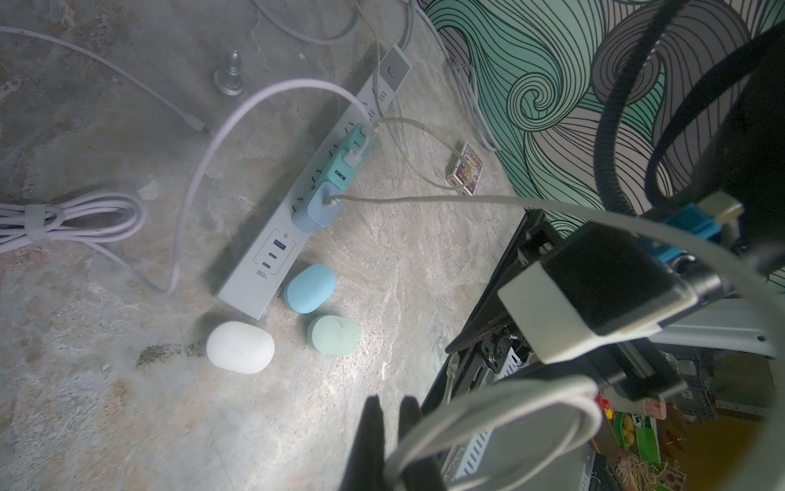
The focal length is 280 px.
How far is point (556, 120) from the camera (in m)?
0.57
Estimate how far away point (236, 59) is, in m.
0.27
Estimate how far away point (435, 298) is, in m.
0.44
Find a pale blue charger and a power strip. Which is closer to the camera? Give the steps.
Pale blue charger: at (309, 290), depth ≈ 30.2 cm
Power strip: at (249, 289), depth ≈ 26.4 cm
Comparison: 26.4 < 30.2
Answer: power strip
